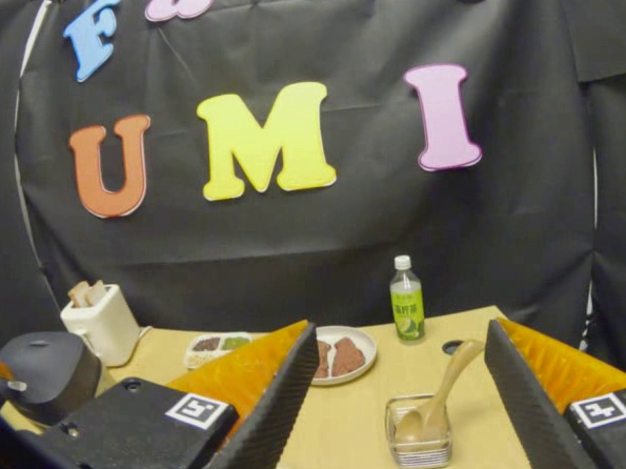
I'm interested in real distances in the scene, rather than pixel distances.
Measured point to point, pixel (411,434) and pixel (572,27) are 47.3 in apart.
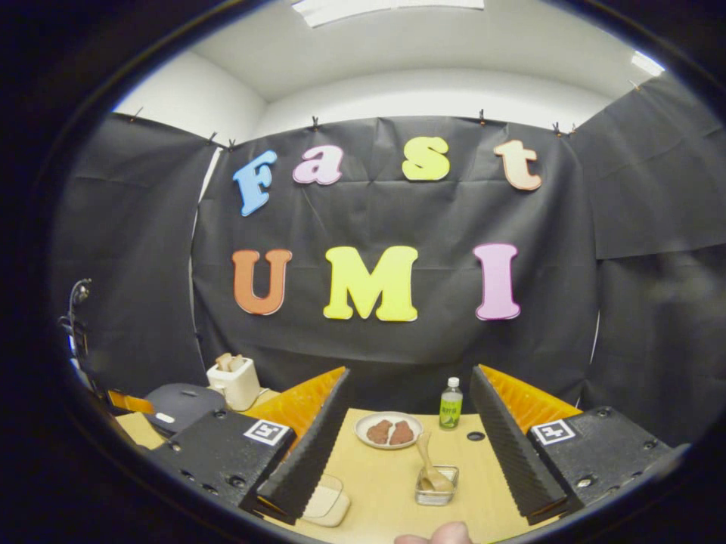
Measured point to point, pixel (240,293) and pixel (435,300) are 33.3 in apart.
